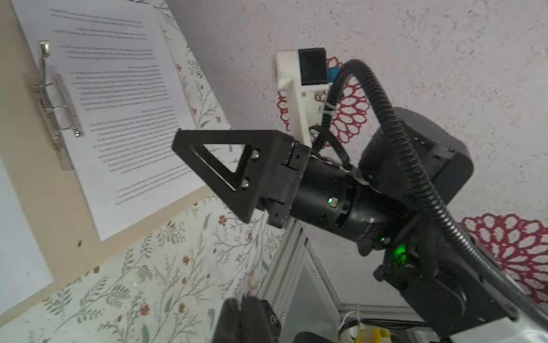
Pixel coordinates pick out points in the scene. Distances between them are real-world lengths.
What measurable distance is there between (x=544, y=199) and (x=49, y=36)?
29.72 inches

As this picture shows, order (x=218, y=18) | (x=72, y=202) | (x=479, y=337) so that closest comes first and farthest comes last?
(x=479, y=337) < (x=72, y=202) < (x=218, y=18)

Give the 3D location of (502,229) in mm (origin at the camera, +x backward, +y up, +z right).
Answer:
(-561, -92, 400)

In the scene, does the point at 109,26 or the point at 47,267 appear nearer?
the point at 47,267

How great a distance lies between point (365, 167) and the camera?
10.04 inches

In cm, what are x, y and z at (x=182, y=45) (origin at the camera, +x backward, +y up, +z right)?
(-49.7, 21.7, -16.9)

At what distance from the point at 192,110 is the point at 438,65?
40.1 centimetres

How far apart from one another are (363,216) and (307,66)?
0.430 ft

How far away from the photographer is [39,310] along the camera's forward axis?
0.857ft

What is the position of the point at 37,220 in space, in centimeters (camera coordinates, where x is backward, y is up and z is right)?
(-26.9, -4.6, -23.8)

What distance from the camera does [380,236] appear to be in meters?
0.268

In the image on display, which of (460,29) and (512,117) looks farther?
(512,117)

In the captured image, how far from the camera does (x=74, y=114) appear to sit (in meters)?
0.294

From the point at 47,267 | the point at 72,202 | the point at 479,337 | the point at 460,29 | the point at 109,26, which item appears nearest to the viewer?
the point at 479,337

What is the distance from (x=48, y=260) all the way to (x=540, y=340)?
41.9 centimetres

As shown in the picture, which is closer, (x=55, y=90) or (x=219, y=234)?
(x=55, y=90)

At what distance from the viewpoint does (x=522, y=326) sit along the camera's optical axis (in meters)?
0.238

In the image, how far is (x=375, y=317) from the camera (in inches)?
29.56

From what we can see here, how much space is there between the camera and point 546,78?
0.432m

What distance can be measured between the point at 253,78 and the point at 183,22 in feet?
0.593

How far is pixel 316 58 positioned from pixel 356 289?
2.133 feet

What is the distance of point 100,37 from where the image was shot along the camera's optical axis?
1.192ft

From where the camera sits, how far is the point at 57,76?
0.290 m
